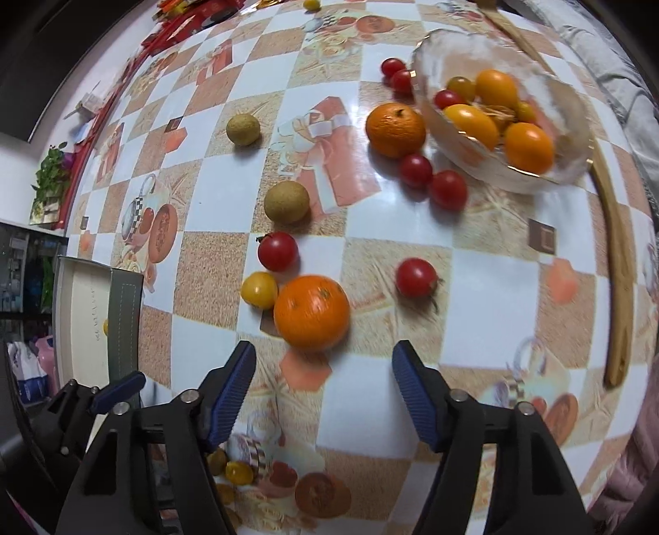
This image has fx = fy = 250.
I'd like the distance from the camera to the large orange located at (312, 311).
About 116 millimeters.
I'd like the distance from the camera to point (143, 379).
About 160 millimeters.
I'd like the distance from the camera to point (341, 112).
About 155 millimeters.
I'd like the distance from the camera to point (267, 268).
About 145 millimeters.
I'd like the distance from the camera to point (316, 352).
About 145 millimeters.
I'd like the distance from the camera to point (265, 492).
About 144 millimeters.
